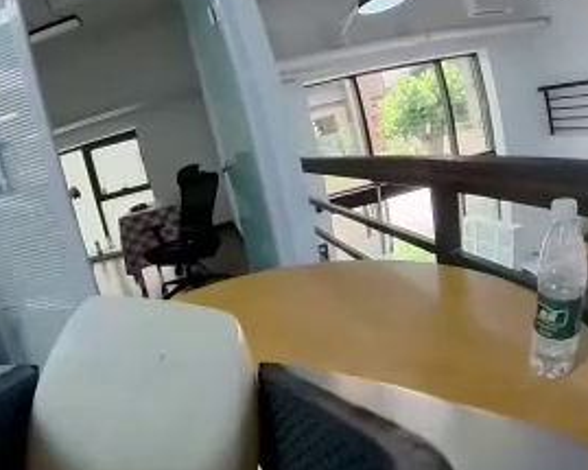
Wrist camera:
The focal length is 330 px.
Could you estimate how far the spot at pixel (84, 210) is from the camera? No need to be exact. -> 13 feet
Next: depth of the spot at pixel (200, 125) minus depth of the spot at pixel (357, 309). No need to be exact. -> 11 feet
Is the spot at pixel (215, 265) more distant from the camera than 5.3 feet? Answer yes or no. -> Yes
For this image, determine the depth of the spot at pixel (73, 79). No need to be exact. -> 10 feet
